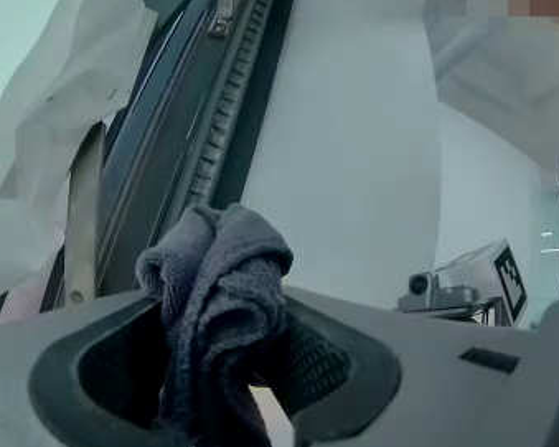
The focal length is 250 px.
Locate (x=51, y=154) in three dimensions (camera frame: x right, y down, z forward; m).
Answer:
(-0.151, -0.040, 0.117)

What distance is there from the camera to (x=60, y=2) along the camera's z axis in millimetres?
86

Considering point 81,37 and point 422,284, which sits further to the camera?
point 422,284

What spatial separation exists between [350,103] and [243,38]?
0.155 metres

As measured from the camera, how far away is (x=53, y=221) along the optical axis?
12.6 cm

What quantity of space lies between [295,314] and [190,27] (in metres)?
0.311

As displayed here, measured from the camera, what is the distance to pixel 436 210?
30.5 centimetres

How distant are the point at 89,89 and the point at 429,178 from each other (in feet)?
1.222

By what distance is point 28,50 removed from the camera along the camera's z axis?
0.086 metres

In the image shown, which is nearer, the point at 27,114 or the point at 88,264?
the point at 27,114

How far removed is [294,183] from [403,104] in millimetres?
198

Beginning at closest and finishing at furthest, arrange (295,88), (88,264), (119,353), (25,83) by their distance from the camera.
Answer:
1. (119,353)
2. (25,83)
3. (88,264)
4. (295,88)

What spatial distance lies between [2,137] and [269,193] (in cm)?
23.5

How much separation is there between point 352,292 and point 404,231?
9.3 cm

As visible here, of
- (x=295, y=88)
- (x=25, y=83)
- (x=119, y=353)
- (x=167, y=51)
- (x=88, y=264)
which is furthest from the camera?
(x=295, y=88)

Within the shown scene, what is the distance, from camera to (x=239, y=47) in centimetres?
20.5

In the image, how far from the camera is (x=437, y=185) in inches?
12.19

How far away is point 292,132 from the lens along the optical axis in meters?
0.271

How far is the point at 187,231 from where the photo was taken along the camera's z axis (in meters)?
0.094

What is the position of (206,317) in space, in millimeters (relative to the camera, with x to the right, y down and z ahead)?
(-22, 31, 78)

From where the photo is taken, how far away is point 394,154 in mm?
299

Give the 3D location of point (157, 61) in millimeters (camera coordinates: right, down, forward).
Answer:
(-133, -183, 220)
